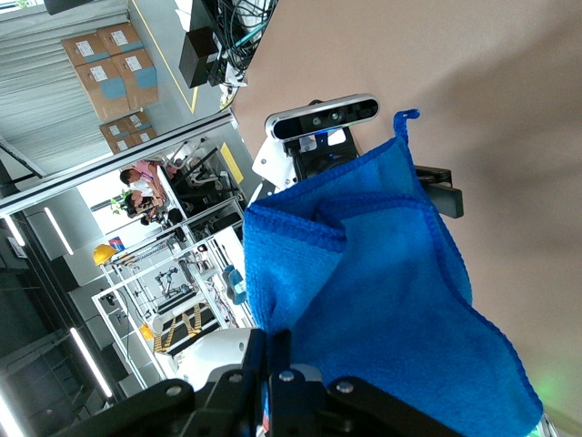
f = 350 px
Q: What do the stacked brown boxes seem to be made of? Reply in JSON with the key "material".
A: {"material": "cardboard"}
Q: I need the depth offset of the point at (536,76) relative to the towel at (381,301), please. No need to be exact.
A: 246 millimeters
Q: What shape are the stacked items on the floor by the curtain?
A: They are box-shaped, with flat rectangular sides.
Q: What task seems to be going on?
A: A robot gripper seems to be handling a blue cloth.
Q: What's the camera-distance offset of the point at (383,136) beyond the point at (299,378)? No need to be exact.
A: 588 millimeters
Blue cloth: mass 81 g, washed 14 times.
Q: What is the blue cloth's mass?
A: 81 g
Q: distance from camera to the point at (389,211)? No need to be exact.
A: 189 millimeters
Q: More than 380 millimeters between the camera and the point at (345,73)? Reply YES or NO.
A: YES
